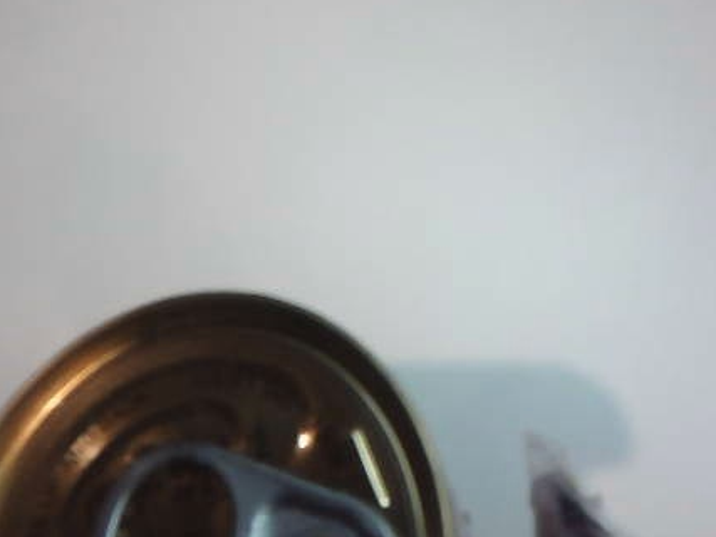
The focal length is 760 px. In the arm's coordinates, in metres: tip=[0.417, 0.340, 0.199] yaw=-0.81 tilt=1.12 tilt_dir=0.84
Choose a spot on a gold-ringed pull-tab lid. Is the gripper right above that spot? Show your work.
Gold-ringed pull-tab lid: at (200, 462)
Where the gripper would land: (256, 487)
Error right in the picture ≈ -0.001 m
Error up in the picture ≈ -0.001 m
Picture right, in the arm's axes = (cos(yaw), sin(yaw)) = (cos(-0.81), sin(-0.81)) = (0.689, -0.724)
Picture up, in the arm's axes = (-sin(yaw), cos(yaw)) = (0.724, 0.689)
Move = error right * picture right + error up * picture up = -0.001 * (0.689, -0.724) + (-0.001) * (0.724, 0.689) = (-0.001, 0.000) m
New position = tip + move = (0.417, 0.340) + (-0.001, 0.000) = (0.416, 0.340) m
Length of the move = sqrt((-0.001)^2 + 0.000^2) = 0.001 m
Lined up (within 0.02 m)? 0.001 < 0.02, so yes
